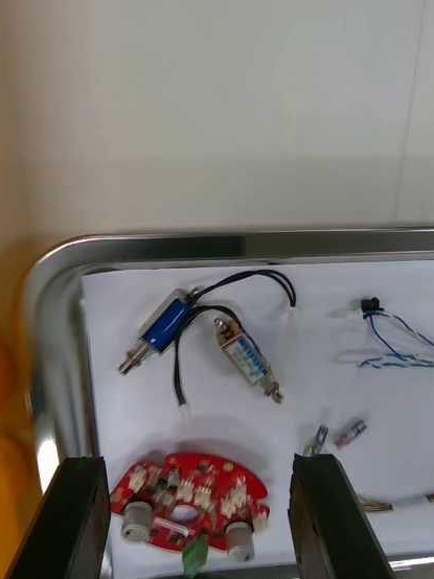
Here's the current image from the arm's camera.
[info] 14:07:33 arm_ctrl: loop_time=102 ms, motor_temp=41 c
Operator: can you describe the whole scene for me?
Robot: a shiny metal tray with a white lining sits against a plain pale background, with something orange blurred along the left side. in the tray are a curved red circuit board, two small metal cylinder-like parts with black wires, and some blue and white twisted wires. two dark gripper fingers reach in from the bottom.
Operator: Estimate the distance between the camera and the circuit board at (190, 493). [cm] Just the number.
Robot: 23
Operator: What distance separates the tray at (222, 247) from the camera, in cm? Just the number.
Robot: 17
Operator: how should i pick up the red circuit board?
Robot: gently, by its edges
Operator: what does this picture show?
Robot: a gripper is over a shiny metal tray lined with white, which holds a red circuit board and some small electronic parts with wires.
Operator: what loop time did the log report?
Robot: 102 ms
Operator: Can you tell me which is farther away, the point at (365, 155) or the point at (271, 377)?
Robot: point at (271, 377)
